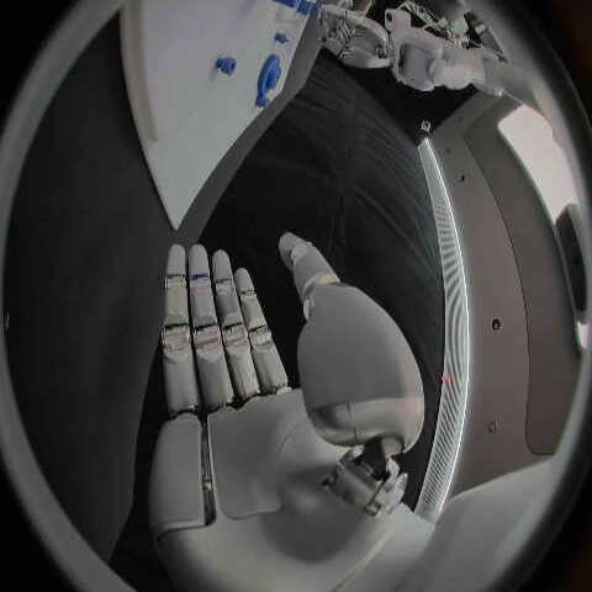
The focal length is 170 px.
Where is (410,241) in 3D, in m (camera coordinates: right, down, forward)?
(1.182, -0.434, 1.387)

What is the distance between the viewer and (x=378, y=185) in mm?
1307

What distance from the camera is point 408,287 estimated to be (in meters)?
1.20

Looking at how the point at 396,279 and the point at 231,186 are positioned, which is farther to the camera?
the point at 396,279

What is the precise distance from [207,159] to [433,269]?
224.6 cm

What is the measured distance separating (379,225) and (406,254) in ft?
1.29

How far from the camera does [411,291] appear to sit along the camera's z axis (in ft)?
3.97

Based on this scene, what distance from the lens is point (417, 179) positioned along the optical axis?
1956mm

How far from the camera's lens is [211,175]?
0.24 meters

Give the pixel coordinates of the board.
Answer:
[197,74]

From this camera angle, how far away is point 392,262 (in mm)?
1159

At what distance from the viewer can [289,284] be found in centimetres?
74.6

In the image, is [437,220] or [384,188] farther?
[437,220]

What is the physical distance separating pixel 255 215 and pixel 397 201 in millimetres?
1529

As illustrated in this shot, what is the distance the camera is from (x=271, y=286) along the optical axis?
71.3cm

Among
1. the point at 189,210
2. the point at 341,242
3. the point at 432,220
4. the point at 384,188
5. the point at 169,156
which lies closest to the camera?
the point at 169,156

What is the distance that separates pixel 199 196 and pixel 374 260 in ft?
3.59

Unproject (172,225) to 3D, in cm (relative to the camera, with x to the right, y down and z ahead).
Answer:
(-16.0, -7.6, 18.4)
